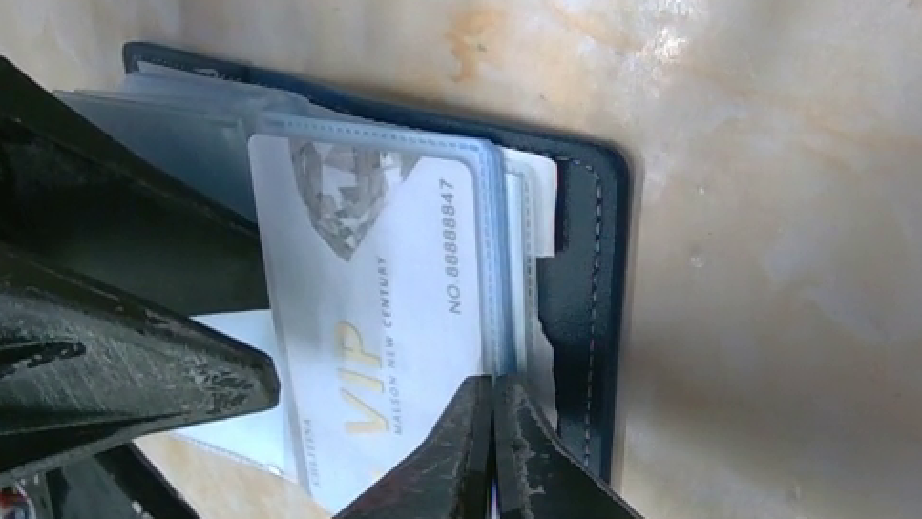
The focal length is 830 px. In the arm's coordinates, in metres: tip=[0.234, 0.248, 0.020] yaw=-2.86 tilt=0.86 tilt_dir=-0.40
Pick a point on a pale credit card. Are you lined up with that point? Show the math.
Pale credit card: pixel (367, 229)
Going straight down, the gripper lands at: (527, 375)
Error right in the picture ≈ -0.028 m
Error up in the picture ≈ 0.026 m
Picture right, in the arm's axes = (cos(yaw), sin(yaw)) = (cos(-2.86), sin(-2.86)) = (-0.961, -0.278)
Picture up, in the arm's axes = (-sin(yaw), cos(yaw)) = (0.278, -0.961)
Move = error right × picture right + error up × picture up = -0.028 × (-0.961, -0.278) + 0.026 × (0.278, -0.961) = (0.034, -0.017) m
Target = tip + move = (0.234, 0.248) + (0.034, -0.017) = (0.268, 0.231) m
Length of the move = √(0.034² + (-0.017)²) = 0.038 m
Lined up (within 0.02 m)? 0.038 ≥ 0.02, so no
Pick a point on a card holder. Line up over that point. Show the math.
Card holder: pixel (581, 273)
Going straight down, the gripper lands at: (527, 375)
Error right in the picture ≈ 0.015 m
Error up in the picture ≈ 0.025 m
Picture right, in the arm's axes = (cos(yaw), sin(yaw)) = (cos(-2.86), sin(-2.86)) = (-0.961, -0.278)
Picture up, in the arm's axes = (-sin(yaw), cos(yaw)) = (0.278, -0.961)
Move = error right × picture right + error up × picture up = 0.015 × (-0.961, -0.278) + 0.025 × (0.278, -0.961) = (-0.007, -0.028) m
Target = tip + move = (0.234, 0.248) + (-0.007, -0.028) = (0.227, 0.220) m
Length of the move = √((-0.007)² + (-0.028)²) = 0.029 m
Lined up to begin with (within 0.02 m)? 0.029 ≥ 0.02, so no
